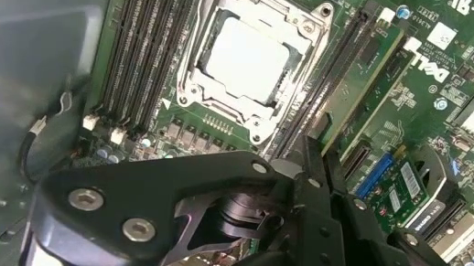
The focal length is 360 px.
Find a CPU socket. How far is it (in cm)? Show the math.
Position in the image: (256, 47)
Endpoints: (190, 37), (307, 79)
Span in the image = sqrt((307 - 190)^2 + (79 - 37)^2) = 124 px
Physical span ≈ 7.6 cm
Depth = focal length * physical span / span in the image = 360 * 7.6 / 124 = 22.1 cm
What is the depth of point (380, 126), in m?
0.244
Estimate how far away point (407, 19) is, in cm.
20.9
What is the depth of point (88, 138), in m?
0.270
